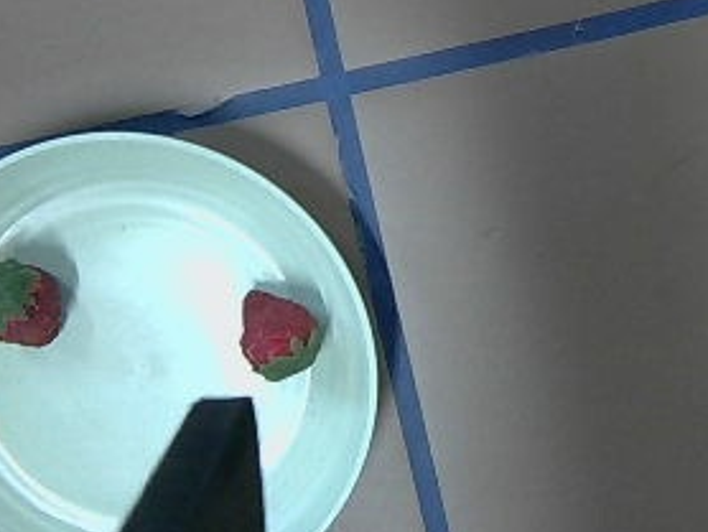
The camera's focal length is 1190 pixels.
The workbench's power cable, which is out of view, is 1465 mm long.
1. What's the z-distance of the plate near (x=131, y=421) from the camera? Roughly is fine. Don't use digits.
fifty-two centimetres
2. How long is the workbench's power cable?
1465 mm
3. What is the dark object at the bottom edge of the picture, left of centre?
It is a black, tapered piece that looks like a finger of the gripper.
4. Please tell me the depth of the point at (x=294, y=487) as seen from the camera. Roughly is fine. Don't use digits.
fifty-one centimetres
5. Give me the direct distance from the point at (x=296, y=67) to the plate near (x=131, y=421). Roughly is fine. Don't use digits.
sixteen centimetres
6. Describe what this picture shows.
Two red strawberries with green tops sit on a pale mint plate, with a black gripper finger in front and blue tape lines on the grey surface around it.
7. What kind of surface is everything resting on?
It is a plain grey surface marked with crossing strips of blue tape.
